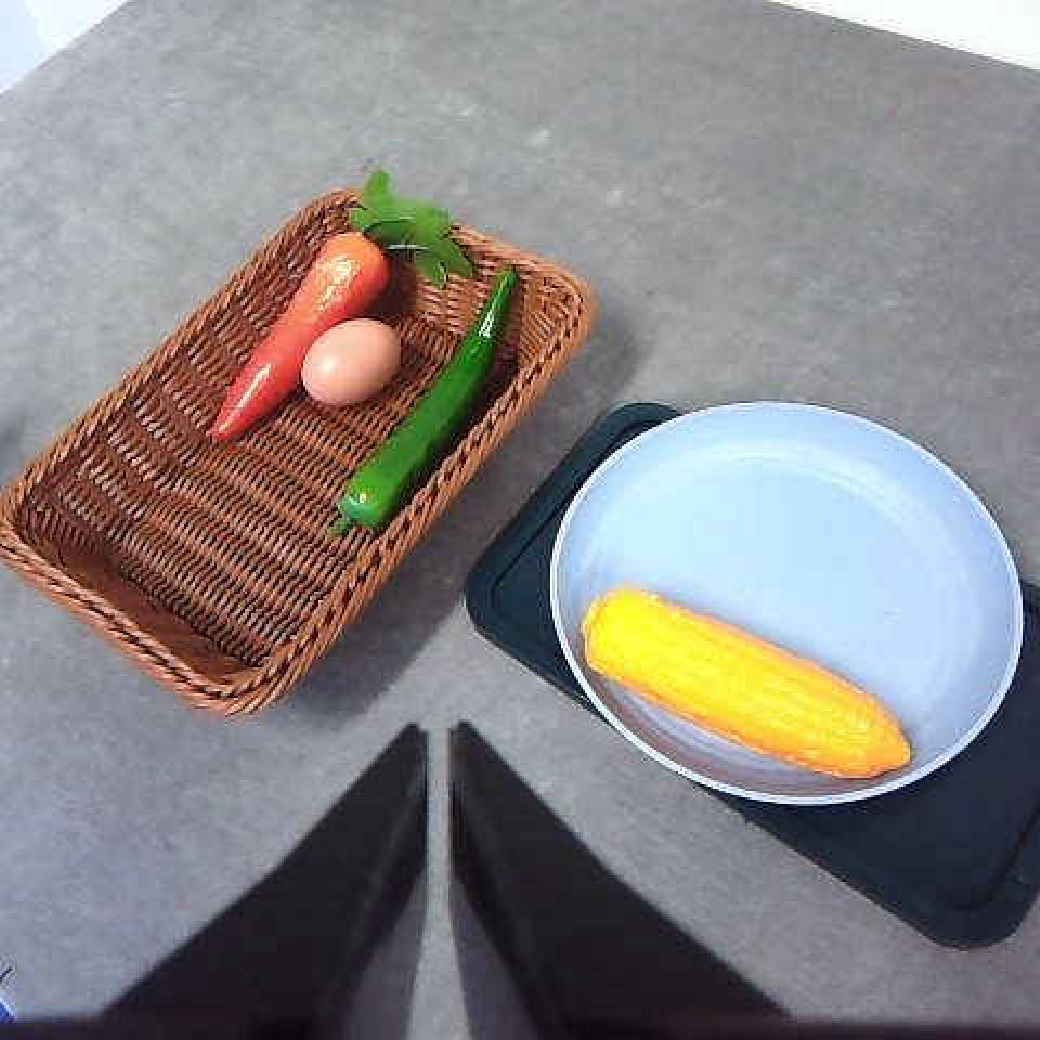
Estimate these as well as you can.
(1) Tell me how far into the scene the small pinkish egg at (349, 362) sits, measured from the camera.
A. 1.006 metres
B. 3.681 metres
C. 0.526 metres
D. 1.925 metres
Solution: C
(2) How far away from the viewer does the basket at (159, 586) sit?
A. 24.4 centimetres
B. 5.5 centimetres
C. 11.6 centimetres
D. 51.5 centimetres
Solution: D
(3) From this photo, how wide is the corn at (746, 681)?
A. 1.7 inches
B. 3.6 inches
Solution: A
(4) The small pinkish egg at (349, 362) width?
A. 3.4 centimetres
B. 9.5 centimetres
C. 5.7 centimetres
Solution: C
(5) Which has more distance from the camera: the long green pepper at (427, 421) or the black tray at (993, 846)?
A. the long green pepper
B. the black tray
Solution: A
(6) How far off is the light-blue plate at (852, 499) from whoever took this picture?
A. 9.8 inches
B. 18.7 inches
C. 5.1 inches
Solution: B
